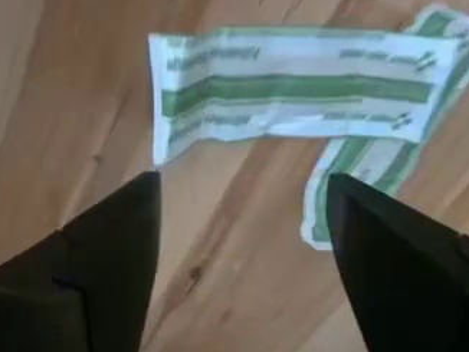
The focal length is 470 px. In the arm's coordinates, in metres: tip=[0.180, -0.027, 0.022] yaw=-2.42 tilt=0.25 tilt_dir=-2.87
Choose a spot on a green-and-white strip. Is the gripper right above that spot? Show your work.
Green-and-white strip: pixel (295, 88)
Going straight down, the gripper lands at: (217, 142)
Offset right in the picture ≈ 0.023 m
Offset up in the picture ≈ 0.016 m
Picture right, in the arm's axes = (cos(yaw), sin(yaw)) = (cos(-2.42), sin(-2.42)) = (-0.751, -0.661)
Picture up, in the arm's axes = (-sin(yaw), cos(yaw)) = (0.661, -0.751)
Move = offset right * picture right + offset up * picture up = 0.023 * (-0.751, -0.661) + 0.016 * (0.661, -0.751) = (-0.007, -0.027) m
Target = tip + move = (0.180, -0.027) + (-0.007, -0.027) = (0.173, -0.054) m
Distance to move = sqrt((-0.007)^2 + (-0.027)^2) = 0.028 m
Lined up (within 0.02 m)? 0.028 >= 0.02, so no
